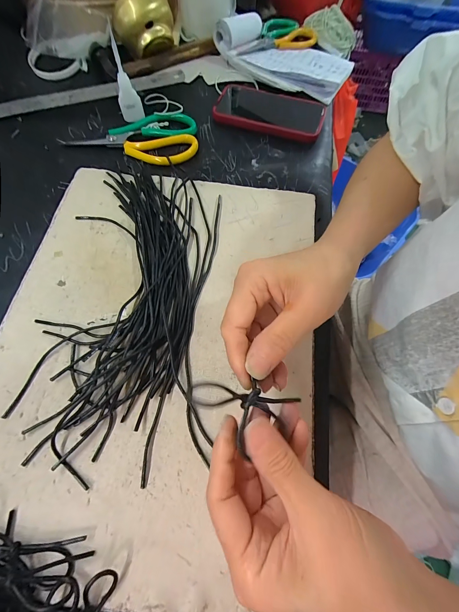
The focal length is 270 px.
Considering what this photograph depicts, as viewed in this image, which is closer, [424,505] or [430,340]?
[430,340]

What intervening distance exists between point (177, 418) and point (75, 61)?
594 millimetres

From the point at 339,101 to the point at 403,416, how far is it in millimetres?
664

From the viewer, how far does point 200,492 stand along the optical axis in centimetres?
20.4

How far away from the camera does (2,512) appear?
0.644ft

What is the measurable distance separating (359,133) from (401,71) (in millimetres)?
1737

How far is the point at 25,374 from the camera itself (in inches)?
9.34

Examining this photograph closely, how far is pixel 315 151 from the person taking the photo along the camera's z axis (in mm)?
397

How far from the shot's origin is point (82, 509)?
199mm

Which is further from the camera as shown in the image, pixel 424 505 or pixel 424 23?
pixel 424 23

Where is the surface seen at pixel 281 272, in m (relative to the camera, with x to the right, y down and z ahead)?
(0.033, -0.022, 0.171)

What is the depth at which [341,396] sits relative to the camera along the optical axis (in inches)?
15.02

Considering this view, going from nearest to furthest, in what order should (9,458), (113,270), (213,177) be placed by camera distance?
(9,458) → (113,270) → (213,177)

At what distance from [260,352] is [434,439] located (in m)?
0.179

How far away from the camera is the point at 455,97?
21.0 centimetres

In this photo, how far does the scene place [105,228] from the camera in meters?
0.301

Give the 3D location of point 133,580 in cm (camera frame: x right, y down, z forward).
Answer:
(-6.6, 18.9, 18.4)

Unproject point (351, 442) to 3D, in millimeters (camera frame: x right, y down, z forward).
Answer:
(150, 168, 329)

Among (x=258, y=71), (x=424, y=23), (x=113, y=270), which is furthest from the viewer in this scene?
(x=424, y=23)

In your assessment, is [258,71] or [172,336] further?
[258,71]

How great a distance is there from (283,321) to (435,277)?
141 mm

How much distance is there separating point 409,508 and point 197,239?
1.234ft

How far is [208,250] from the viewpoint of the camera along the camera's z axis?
29.6 centimetres
